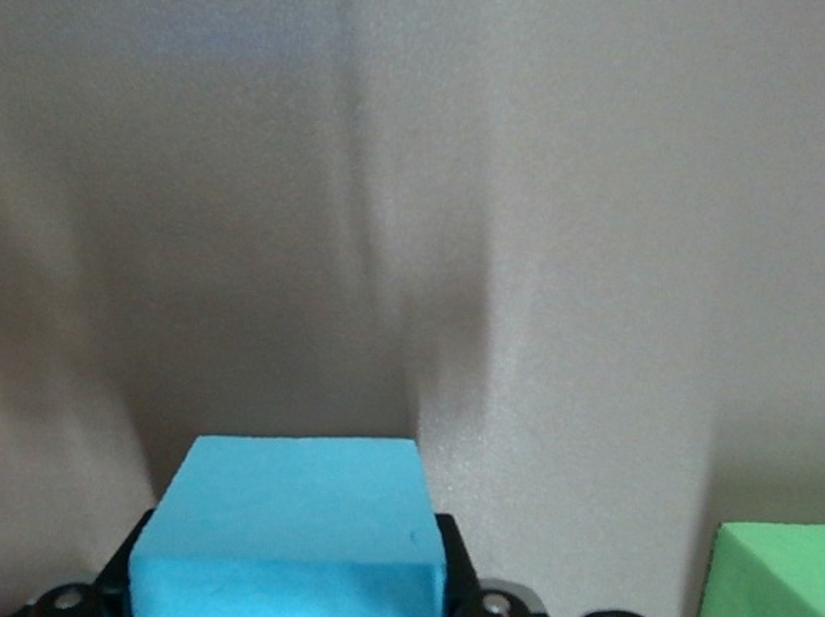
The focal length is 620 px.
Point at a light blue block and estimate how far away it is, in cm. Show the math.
Pixel: (289, 571)
Opposite edges: (130, 569), (444, 569)
Apparent size = 444 − 130 = 314 px
Actual size ≈ 6.1 cm
Distance from the camera = focal length × actual size ÷ apparent size = 620 × 6.1 ÷ 314 = 12.0 cm
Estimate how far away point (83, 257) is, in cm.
16.0
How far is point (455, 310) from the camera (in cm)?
16.6
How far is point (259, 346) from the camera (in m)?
0.167
